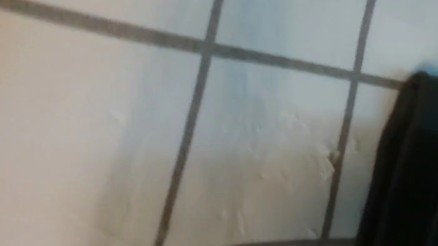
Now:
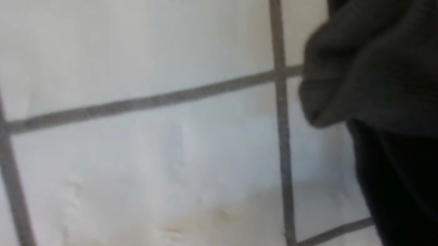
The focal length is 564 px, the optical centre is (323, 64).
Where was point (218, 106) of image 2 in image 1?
out of view
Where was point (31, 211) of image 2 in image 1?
out of view
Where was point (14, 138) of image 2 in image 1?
out of view
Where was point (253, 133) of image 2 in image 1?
out of view
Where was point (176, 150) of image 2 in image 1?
out of view
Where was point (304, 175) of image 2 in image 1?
out of view
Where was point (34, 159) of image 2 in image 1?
out of view
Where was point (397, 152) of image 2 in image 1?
out of view
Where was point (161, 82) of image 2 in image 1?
out of view
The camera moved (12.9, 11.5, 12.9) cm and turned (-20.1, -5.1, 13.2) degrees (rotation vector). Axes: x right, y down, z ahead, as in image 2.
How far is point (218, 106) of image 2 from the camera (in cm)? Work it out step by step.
Match in image 1: out of view, so can't triangulate
Depth ≈ 10.5 cm
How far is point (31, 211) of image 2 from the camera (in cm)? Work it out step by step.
Match in image 1: out of view, so can't triangulate
Depth ≈ 9.4 cm
